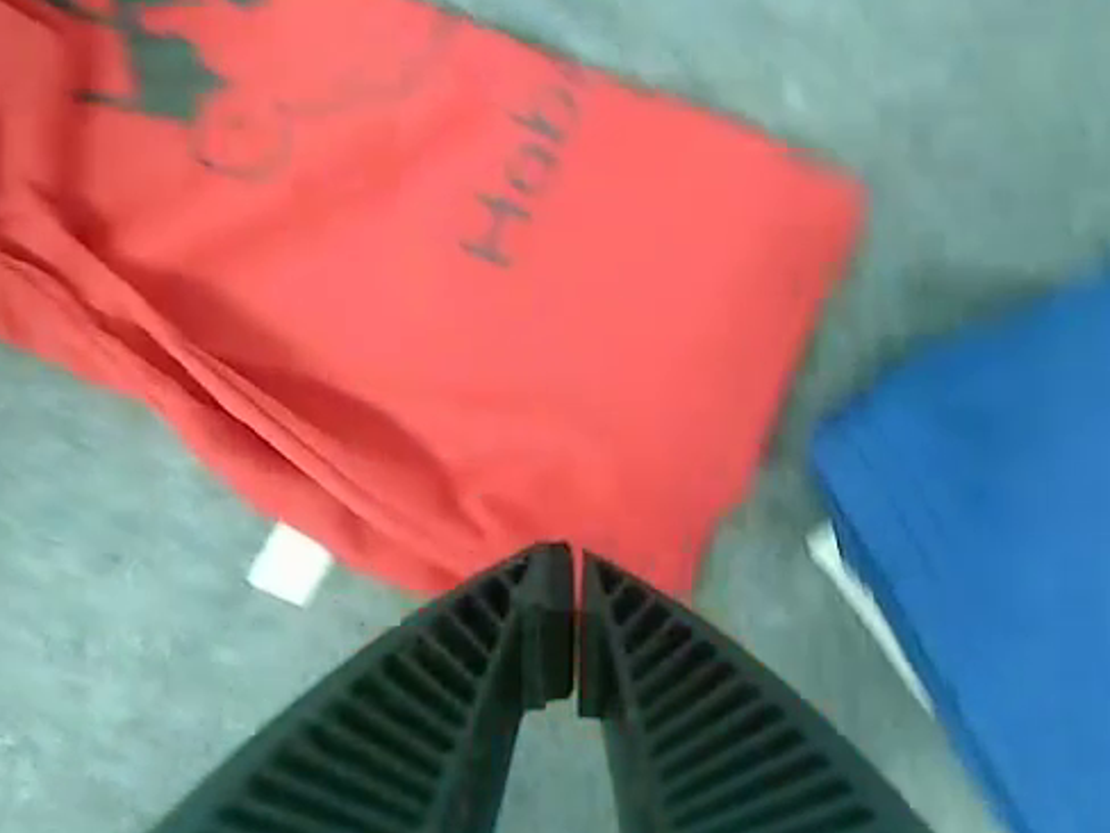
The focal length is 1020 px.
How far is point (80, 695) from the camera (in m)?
0.263
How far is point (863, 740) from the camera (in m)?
0.288
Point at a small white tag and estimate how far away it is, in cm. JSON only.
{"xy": [292, 565], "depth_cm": 26.7}
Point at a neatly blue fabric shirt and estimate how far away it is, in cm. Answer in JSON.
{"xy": [1086, 497], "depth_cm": 25.6}
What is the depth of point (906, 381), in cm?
25.7
